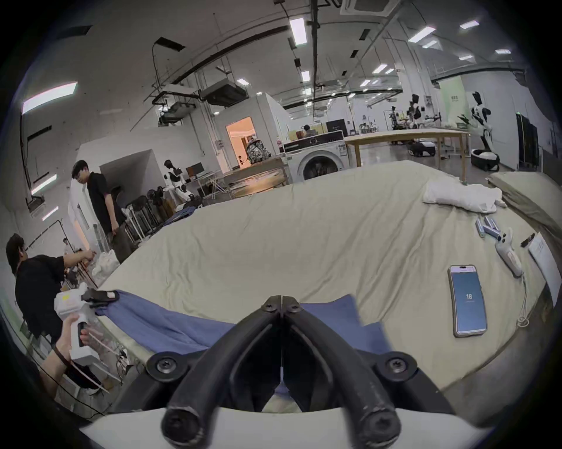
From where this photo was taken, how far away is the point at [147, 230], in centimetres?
I'd estimate 398.2 cm.
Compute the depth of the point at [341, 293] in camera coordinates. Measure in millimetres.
About 293 mm.
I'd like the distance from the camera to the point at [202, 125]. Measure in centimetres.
Maybe 521.0 cm.
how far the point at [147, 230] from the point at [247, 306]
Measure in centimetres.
My estimate is 538.0 cm.
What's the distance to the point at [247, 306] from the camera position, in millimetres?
About 335 mm from the camera.
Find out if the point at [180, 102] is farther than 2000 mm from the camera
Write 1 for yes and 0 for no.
1
